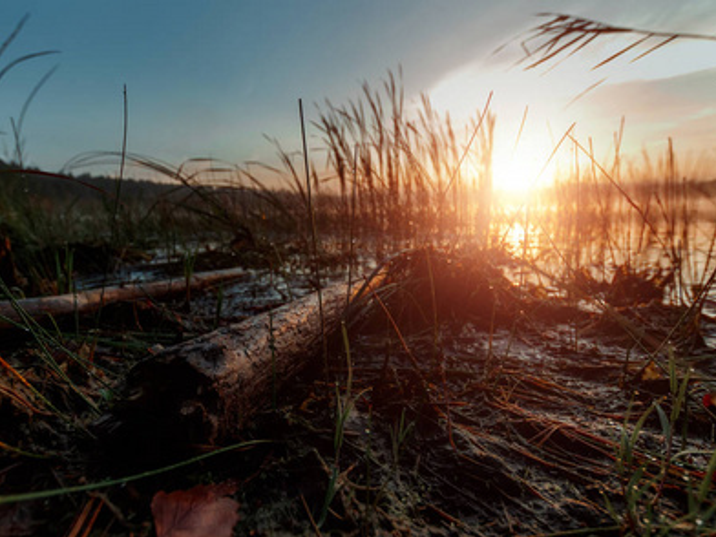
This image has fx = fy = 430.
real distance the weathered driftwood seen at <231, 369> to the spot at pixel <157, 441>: 18.3cm
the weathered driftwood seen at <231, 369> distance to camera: 86.8cm
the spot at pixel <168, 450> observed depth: 79.4cm
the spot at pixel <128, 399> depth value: 79.5cm
